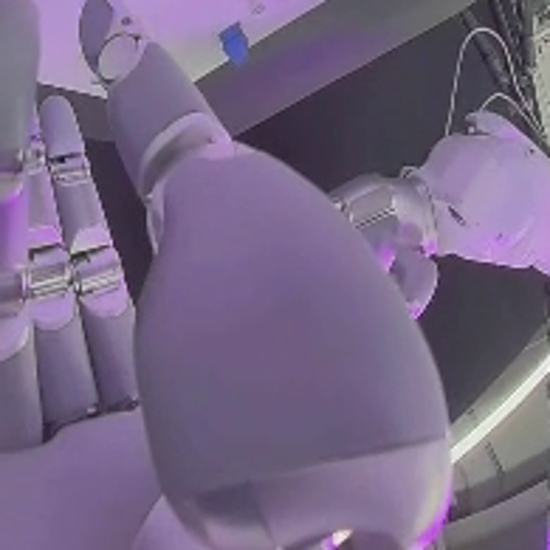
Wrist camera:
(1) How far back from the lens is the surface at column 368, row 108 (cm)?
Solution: 76.6 cm.
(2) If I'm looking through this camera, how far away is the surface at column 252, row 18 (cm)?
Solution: 28.1 cm.
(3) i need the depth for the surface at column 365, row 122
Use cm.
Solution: 77.4 cm.
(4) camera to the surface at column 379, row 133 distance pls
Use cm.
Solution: 77.9 cm.
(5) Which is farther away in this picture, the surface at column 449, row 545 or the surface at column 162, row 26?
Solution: The surface at column 449, row 545.
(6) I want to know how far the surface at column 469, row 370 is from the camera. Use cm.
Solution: 134.8 cm.
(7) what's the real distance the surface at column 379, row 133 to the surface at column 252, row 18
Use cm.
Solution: 55.6 cm.
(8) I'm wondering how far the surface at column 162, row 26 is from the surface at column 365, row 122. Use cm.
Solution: 62.2 cm.
